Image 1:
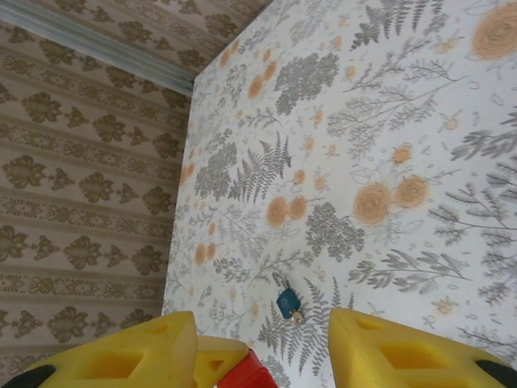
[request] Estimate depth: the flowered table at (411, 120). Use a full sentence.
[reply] In this image, the depth of the flowered table at (411, 120) is roughly 0.311 meters.
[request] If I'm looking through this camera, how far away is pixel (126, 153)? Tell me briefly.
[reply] Pixel (126, 153) has a depth from the camera of 0.780 meters.
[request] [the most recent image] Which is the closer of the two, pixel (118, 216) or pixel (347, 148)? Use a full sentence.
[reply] Comparing pixel (118, 216) with pixel (347, 148), the nearer to the camera is pixel (347, 148).
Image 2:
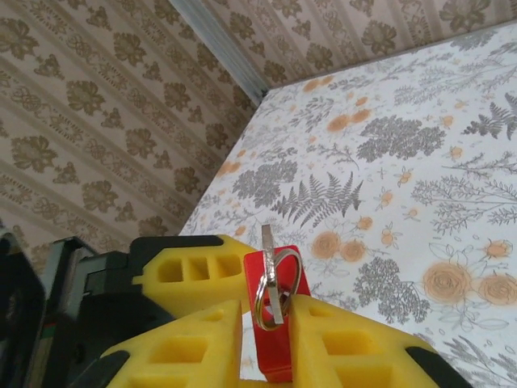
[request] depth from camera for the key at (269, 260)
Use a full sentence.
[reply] The key at (269, 260) appears at a camera distance of 0.084 meters.
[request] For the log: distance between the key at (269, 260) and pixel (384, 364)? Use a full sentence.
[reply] Going straight from the key at (269, 260) to pixel (384, 364) covers 0.036 meters.
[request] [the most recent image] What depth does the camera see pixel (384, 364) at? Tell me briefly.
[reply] The distance from the camera to pixel (384, 364) is 0.058 meters.
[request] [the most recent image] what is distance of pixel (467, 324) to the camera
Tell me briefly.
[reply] Pixel (467, 324) sits 0.270 meters from the camera.
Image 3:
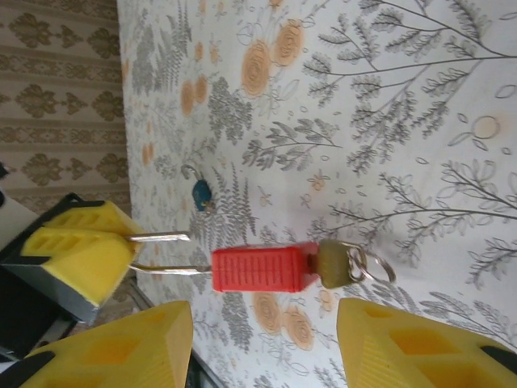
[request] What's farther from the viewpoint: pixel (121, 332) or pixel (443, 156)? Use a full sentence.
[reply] Measured from the camera, the farther of pixel (121, 332) and pixel (443, 156) is pixel (443, 156).
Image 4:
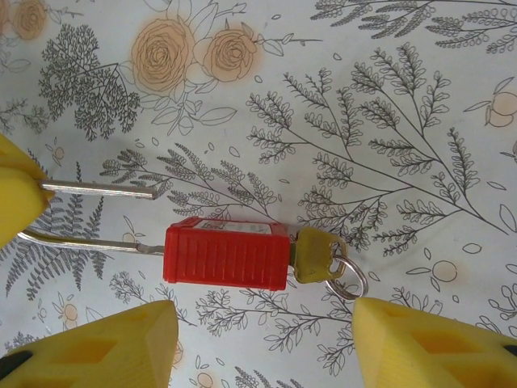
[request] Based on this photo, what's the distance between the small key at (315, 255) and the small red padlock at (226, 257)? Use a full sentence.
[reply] The small key at (315, 255) and the small red padlock at (226, 257) are 0.040 meters apart.
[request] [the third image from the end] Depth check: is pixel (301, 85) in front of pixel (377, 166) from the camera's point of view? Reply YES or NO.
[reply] NO
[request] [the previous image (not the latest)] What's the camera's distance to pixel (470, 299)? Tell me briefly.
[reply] The camera sees pixel (470, 299) at a depth of 0.130 meters.
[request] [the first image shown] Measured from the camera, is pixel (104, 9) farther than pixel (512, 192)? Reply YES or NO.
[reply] YES
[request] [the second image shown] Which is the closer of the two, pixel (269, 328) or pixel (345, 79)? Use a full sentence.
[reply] Looking at pixel (269, 328) and pixel (345, 79), the camera sits closer to pixel (269, 328).
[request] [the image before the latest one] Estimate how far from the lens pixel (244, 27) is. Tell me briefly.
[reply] The distance from the camera to pixel (244, 27) is 0.257 meters.
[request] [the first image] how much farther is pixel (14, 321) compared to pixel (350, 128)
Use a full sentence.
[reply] From the camera, pixel (14, 321) is more distant than pixel (350, 128) by 0.236 meters.
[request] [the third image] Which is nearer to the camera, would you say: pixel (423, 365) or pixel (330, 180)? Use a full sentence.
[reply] Between pixel (423, 365) and pixel (330, 180), the lens is nearest to pixel (423, 365).
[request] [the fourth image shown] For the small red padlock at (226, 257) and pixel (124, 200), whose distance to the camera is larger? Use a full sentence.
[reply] Out of the small red padlock at (226, 257) and pixel (124, 200), the one further from the camera is pixel (124, 200).
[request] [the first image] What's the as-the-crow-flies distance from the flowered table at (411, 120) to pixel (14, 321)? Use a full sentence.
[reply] From the flowered table at (411, 120) to pixel (14, 321) it is 0.724 meters.
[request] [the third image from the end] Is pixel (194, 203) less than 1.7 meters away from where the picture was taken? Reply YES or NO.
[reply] YES
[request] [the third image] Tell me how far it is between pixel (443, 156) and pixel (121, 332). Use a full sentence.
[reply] The segment joining pixel (443, 156) and pixel (121, 332) has a length of 0.136 meters.
